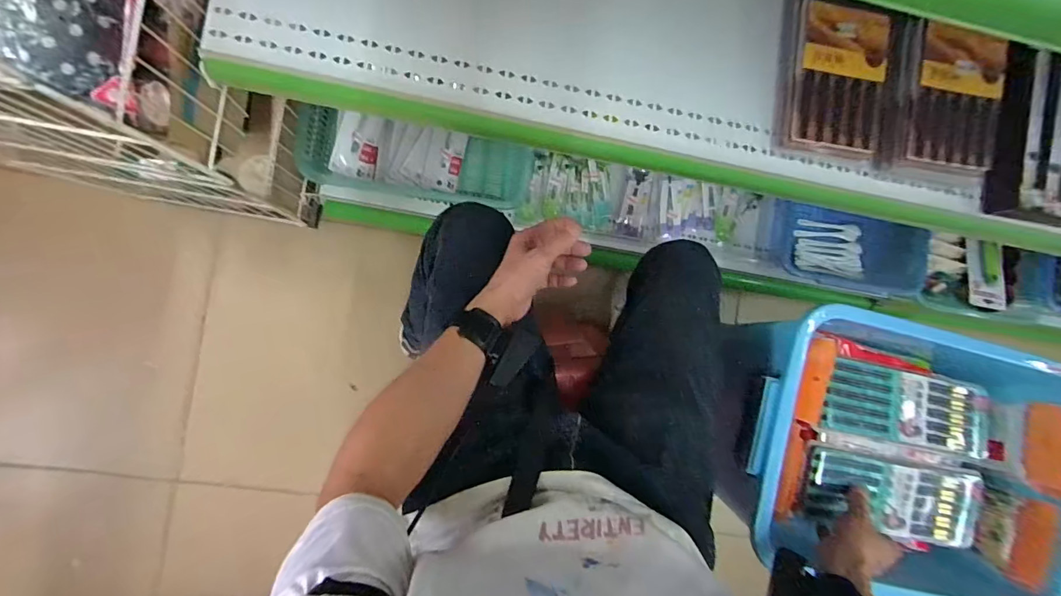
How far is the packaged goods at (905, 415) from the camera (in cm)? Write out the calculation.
Edges: (826, 392), (988, 426)
Actual span: about 24.2 cm
Apparent span = sqrt((988 - 826)^2 + (426 - 392)^2) = 166 px
Focal length: about 460 px
Depth = focal length * actual span / apparent span = 460 * 24.2 / 166 = 67.1 cm
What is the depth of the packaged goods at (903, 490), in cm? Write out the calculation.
Edges: (805, 485), (978, 518)
Actual span: about 25.0 cm
Apparent span = sqrt((978 - 805)^2 + (518 - 485)^2) = 176 px
Depth = focal length * actual span / apparent span = 460 * 25.0 / 176 = 65.3 cm
